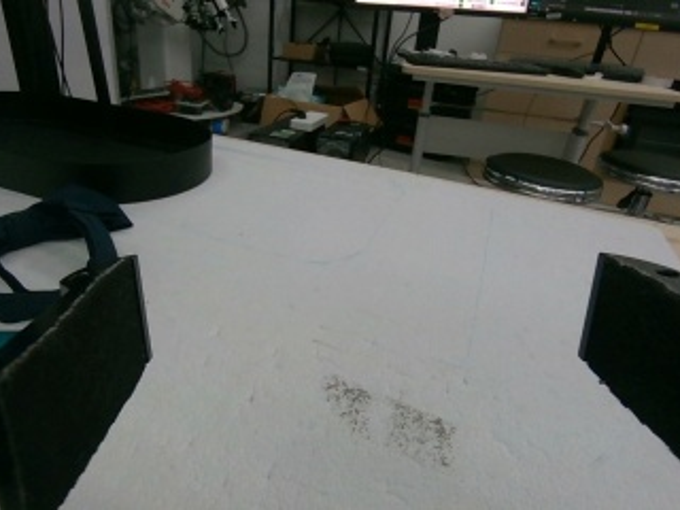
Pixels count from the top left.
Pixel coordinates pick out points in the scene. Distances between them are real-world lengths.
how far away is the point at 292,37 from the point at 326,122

About 174 cm.

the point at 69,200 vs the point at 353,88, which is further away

The point at 353,88.

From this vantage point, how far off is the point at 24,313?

About 19 cm.

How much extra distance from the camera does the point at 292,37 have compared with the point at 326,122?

About 138 cm.

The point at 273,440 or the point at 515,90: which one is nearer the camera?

The point at 273,440.

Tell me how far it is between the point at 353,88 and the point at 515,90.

About 174 cm.

